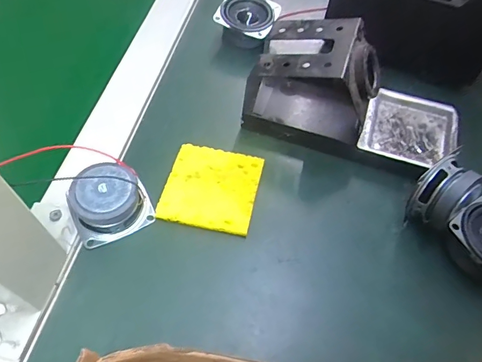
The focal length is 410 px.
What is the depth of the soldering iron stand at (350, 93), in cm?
30.7
